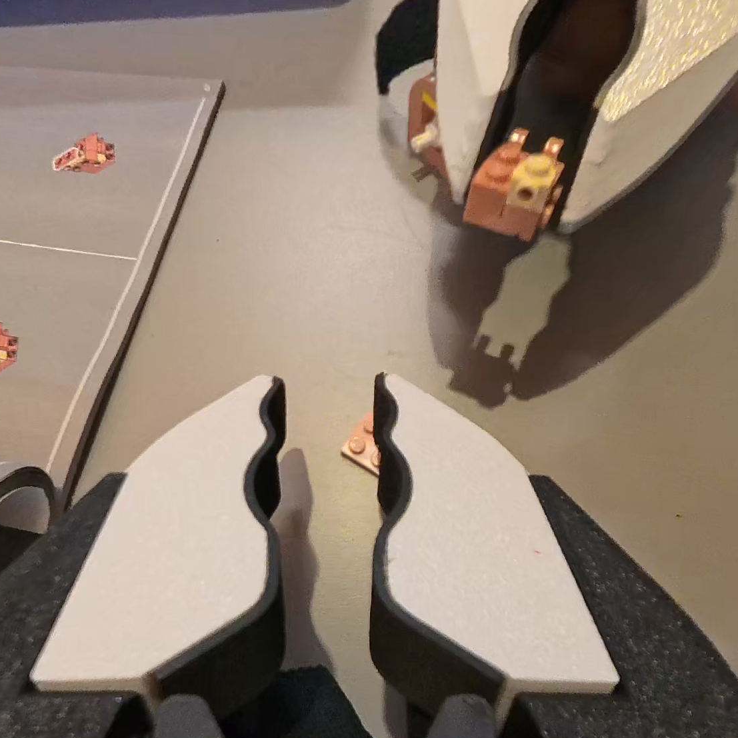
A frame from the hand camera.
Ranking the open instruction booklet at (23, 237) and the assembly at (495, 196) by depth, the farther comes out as the open instruction booklet.
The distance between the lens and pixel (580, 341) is one hundred eighty-four millimetres.
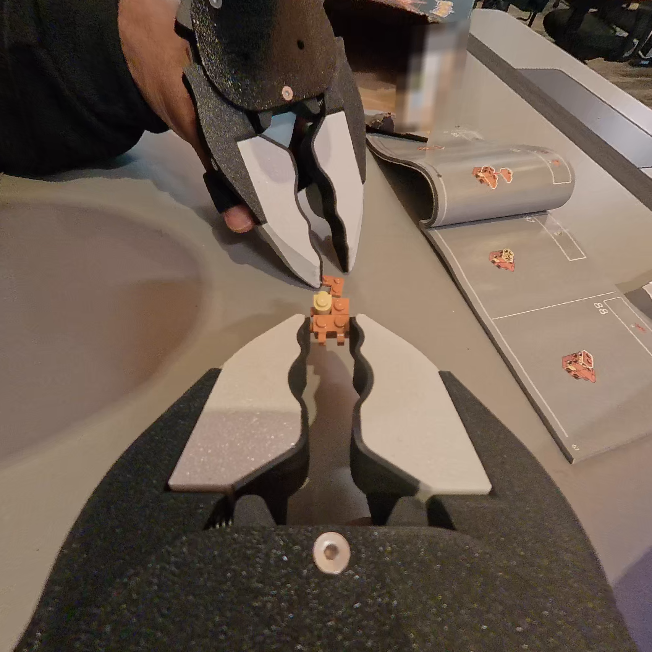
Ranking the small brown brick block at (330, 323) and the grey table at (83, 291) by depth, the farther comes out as the grey table.
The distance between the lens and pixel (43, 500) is one hundred thirty-seven millimetres.
